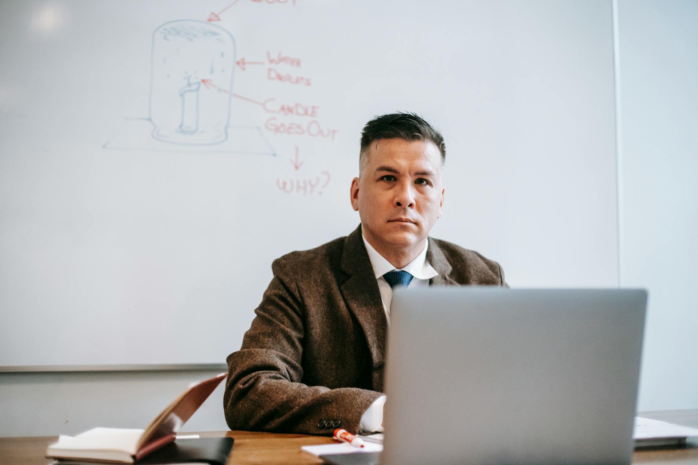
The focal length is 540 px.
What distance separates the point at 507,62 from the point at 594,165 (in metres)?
0.55

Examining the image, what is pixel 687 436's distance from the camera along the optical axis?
0.90 metres

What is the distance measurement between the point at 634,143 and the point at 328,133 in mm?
1333

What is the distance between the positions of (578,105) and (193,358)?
178 cm

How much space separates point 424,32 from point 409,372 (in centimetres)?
178

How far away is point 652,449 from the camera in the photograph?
879 millimetres

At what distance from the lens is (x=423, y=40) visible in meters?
2.08

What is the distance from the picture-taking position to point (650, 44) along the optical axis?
232 centimetres

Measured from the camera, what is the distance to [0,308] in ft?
5.59

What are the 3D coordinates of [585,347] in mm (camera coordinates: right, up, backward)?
(267, -130, -605)

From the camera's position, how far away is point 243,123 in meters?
1.88

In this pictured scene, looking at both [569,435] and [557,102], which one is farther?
[557,102]

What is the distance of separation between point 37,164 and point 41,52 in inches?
14.8

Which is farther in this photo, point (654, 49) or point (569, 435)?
point (654, 49)

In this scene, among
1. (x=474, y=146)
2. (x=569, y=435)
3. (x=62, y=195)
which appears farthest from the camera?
(x=474, y=146)

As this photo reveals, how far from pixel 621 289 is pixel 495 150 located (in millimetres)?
1555

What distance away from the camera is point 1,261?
5.63ft

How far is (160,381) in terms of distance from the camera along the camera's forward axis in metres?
1.79

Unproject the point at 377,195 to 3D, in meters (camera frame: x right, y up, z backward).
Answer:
(0.08, 0.10, -1.45)

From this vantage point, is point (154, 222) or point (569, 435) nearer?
point (569, 435)

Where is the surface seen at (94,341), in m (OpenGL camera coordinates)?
(-0.83, -0.36, -1.75)

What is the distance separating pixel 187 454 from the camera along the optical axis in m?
0.78

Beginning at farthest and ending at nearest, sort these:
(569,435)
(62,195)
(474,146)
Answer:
(474,146), (62,195), (569,435)
